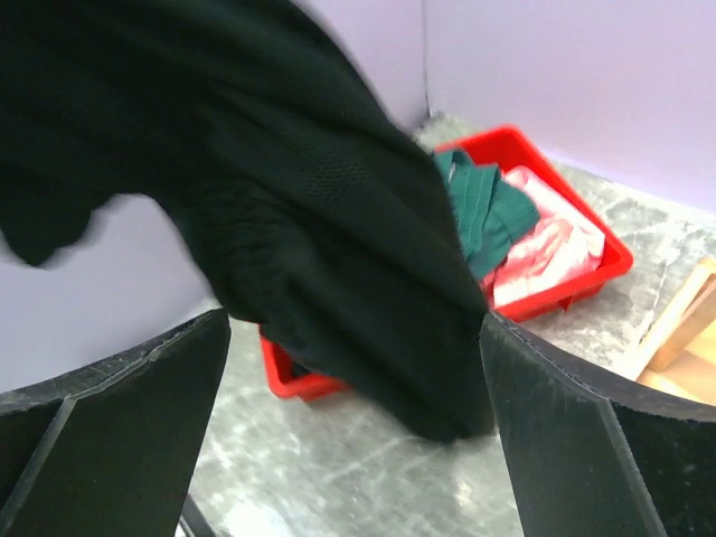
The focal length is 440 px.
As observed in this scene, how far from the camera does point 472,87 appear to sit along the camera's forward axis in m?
0.74

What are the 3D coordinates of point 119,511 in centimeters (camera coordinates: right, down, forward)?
(-4.9, 4.8, 8.5)

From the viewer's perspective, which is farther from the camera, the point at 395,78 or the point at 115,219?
the point at 395,78

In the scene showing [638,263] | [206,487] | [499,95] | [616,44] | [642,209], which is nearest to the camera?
[206,487]

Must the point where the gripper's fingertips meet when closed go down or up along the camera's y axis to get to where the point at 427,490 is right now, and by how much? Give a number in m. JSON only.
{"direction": "down", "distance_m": 0.218}

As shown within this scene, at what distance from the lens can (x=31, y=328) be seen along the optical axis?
20.21 inches

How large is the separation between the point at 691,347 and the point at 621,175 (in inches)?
11.10

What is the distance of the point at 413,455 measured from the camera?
0.48 meters

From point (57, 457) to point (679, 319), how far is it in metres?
0.51

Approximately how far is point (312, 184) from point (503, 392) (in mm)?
123

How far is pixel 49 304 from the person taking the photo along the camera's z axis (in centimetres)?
51.4

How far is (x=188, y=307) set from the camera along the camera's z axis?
665 mm

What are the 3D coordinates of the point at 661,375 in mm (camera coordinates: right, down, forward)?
(330, 122, 487)

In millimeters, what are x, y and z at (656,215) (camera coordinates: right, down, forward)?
(413, -73, 621)

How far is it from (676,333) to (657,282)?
151 mm

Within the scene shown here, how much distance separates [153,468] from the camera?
9.8cm

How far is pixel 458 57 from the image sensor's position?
0.72 m

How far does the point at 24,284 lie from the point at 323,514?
1.356ft

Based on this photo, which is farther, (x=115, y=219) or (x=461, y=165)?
(x=461, y=165)

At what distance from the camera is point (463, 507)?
446mm

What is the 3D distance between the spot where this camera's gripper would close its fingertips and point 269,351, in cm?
37.0

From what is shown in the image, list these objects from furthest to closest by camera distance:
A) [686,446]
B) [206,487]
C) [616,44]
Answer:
[616,44] → [206,487] → [686,446]

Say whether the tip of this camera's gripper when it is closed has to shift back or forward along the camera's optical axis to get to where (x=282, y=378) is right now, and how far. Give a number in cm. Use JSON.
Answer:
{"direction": "forward", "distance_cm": 33.2}

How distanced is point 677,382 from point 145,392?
0.56 metres

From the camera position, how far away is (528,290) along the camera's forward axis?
0.53 meters

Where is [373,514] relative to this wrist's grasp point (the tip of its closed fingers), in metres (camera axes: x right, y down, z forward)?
(0.012, 0.240, 0.306)

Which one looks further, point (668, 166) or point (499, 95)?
point (499, 95)
